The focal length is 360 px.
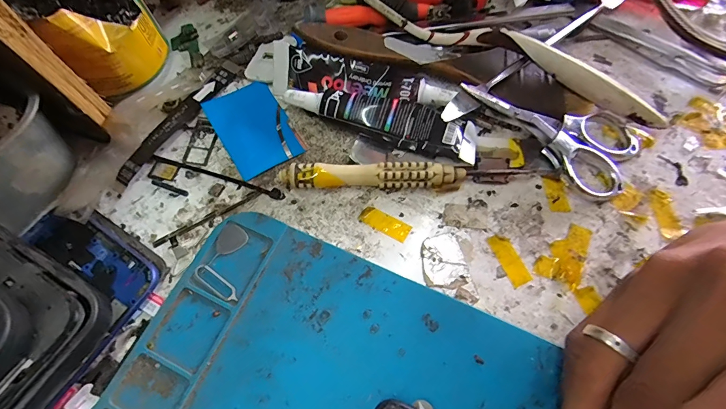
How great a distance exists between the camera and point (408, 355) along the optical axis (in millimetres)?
158

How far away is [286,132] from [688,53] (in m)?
0.236

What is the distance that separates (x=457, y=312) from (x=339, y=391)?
0.061 meters

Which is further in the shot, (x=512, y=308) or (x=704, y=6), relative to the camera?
(x=704, y=6)

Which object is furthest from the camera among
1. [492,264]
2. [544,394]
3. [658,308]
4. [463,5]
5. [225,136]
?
[463,5]

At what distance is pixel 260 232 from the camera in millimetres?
183

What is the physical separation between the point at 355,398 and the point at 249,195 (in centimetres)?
11.1

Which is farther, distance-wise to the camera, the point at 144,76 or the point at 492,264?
the point at 144,76

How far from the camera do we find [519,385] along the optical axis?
0.151m

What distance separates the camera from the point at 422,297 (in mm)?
167

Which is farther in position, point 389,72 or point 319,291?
point 389,72

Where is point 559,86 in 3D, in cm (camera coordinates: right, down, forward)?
(10.9, -6.5, 20.2)

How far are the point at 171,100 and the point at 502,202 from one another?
0.198 m

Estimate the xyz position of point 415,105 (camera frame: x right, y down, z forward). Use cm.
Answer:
(2.9, -5.4, 19.9)

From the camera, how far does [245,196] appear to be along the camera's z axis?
0.194m

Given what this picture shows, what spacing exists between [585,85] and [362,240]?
145mm

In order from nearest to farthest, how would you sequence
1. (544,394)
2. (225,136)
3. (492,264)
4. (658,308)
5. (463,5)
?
(658,308) < (544,394) < (492,264) < (225,136) < (463,5)

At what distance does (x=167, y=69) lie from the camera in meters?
0.231

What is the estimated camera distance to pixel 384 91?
0.683 feet

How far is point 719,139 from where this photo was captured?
0.649ft

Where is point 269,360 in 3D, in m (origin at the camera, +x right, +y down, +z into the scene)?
(-0.041, 0.068, 0.159)

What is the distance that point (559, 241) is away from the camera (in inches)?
6.96

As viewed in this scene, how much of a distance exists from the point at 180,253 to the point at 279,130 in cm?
8.4
